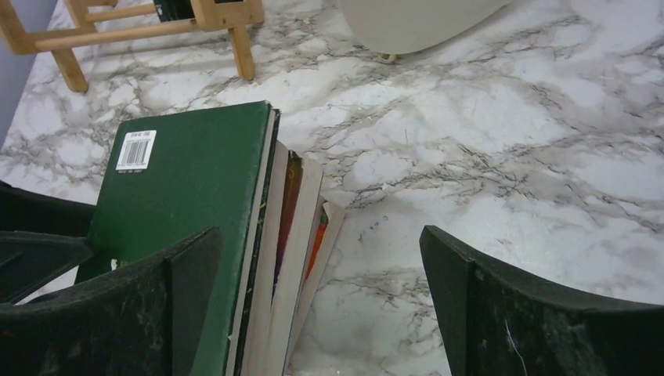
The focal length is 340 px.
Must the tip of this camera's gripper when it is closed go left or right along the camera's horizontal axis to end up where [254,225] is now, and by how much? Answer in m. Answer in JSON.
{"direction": "left", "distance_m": 0.043}

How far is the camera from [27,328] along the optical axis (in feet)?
0.177

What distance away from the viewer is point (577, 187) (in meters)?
0.335

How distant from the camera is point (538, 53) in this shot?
38.2 centimetres

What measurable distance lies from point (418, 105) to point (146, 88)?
1.462 feet

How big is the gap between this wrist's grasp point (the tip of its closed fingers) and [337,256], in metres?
0.247

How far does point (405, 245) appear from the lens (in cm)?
37.0

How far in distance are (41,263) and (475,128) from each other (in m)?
0.400

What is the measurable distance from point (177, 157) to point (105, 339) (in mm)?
189

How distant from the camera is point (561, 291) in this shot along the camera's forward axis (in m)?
0.077

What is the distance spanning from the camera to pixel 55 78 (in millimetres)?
639

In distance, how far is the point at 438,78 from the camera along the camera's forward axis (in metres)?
0.410

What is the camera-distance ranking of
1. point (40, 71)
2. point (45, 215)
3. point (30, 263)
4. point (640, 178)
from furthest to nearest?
point (40, 71), point (640, 178), point (45, 215), point (30, 263)

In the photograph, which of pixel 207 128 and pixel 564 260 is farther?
pixel 564 260

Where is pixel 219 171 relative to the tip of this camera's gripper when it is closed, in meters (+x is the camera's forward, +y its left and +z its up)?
(0.072, 0.068, 0.030)

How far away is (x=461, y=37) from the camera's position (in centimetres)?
41.5

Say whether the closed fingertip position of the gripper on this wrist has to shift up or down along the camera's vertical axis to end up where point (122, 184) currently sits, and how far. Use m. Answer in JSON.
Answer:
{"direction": "up", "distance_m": 0.023}

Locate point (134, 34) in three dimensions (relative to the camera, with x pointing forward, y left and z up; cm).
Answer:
(46.2, 27.6, 21.4)

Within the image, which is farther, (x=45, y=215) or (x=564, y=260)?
(x=564, y=260)

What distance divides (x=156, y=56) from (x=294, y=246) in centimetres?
48.7

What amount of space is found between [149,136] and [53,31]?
1.516 ft

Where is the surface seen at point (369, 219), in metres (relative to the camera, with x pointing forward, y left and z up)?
(0.389, -0.040, -0.034)

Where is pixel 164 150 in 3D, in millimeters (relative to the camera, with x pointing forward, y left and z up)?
(249, 125, 30)

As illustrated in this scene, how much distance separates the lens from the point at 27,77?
0.689 metres

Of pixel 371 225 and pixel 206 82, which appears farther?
pixel 206 82

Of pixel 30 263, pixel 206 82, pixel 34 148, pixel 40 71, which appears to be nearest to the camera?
pixel 30 263

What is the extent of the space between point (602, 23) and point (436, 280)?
415 mm
